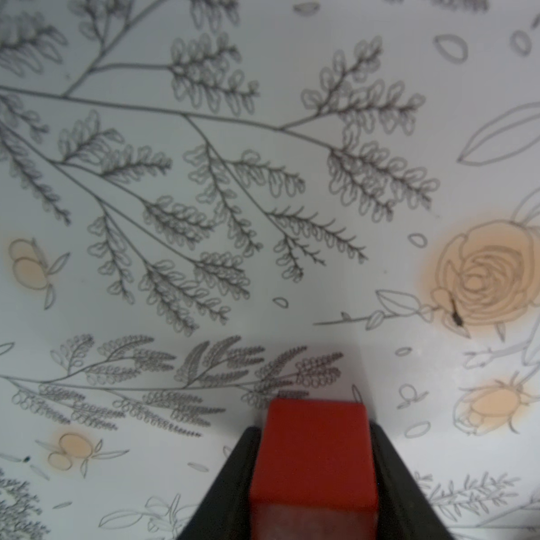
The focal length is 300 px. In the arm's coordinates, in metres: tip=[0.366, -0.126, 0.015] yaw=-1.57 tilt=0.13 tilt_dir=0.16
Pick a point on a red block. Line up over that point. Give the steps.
Red block: pixel (314, 497)
Going straight down, the gripper lands at: (308, 439)
Gap right in the image ≈ 0.001 m
Gap up in the image ≈ 0.010 m, after correcting for the viewing angle (in raw pixels, the point is below the landing spot)
Image right, in the arm's axes = (cos(yaw), sin(yaw)) = (cos(-1.57), sin(-1.57)) = (0.001, -1.000)
Image up, in the arm's axes = (-sin(yaw), cos(yaw)) = (1.000, 0.001)
Move = gap right × image right + gap up × image up = 0.001 × (0.001, -1.000) + 0.010 × (1.000, 0.001) = (0.010, -0.001) m
New position = tip + move = (0.366, -0.126) + (0.010, -0.001) = (0.376, -0.127) m
Length of the move = √(0.010² + (-0.001)²) = 0.010 m
Lined up already (within 0.02 m)? 0.010 < 0.02, so yes
